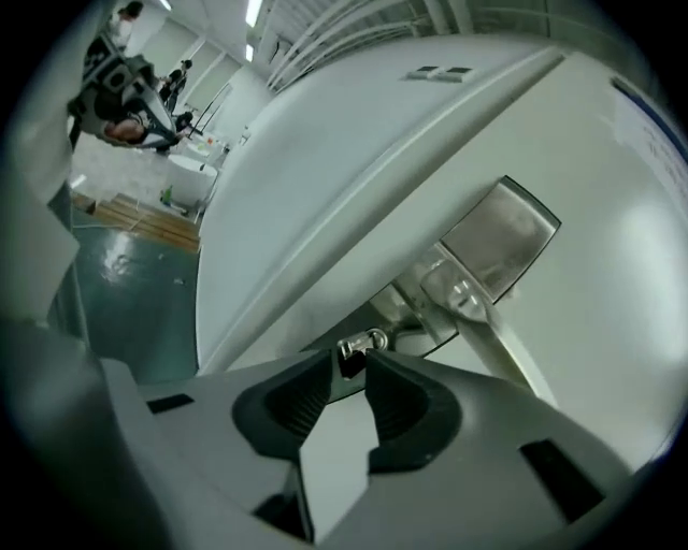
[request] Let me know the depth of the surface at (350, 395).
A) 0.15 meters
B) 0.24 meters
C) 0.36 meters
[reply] A
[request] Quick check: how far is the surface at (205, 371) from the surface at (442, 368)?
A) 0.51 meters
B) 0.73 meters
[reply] B
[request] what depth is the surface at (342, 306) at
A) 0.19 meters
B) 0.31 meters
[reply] A
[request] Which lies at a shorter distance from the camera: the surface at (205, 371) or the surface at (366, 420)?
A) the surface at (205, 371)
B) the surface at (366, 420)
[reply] B
